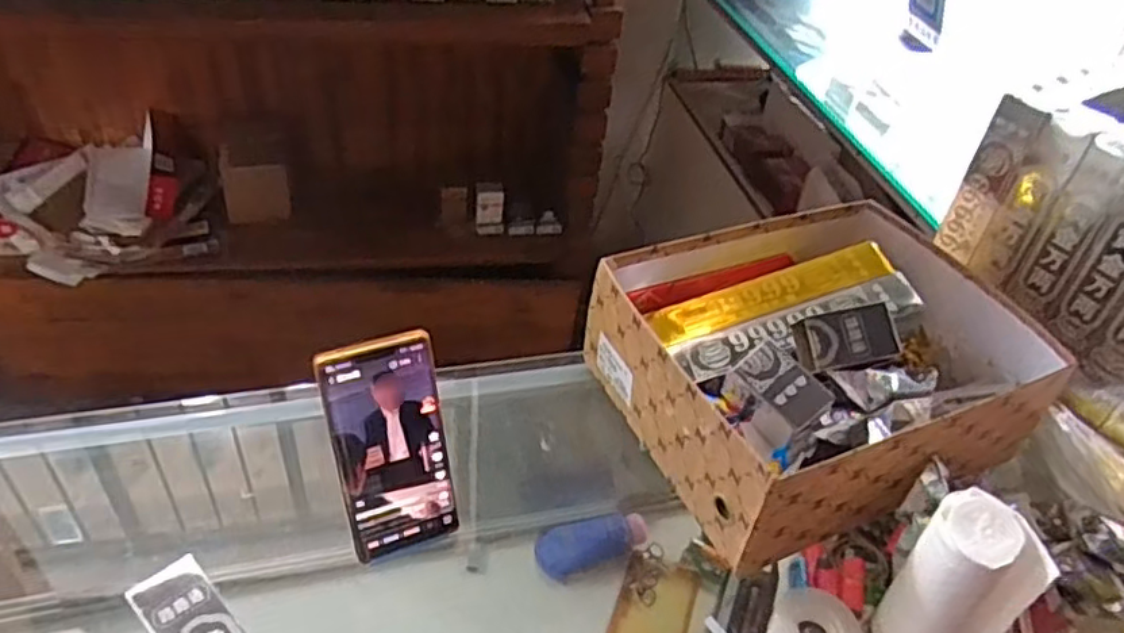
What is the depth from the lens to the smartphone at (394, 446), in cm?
53.7
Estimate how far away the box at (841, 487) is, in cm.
65.8
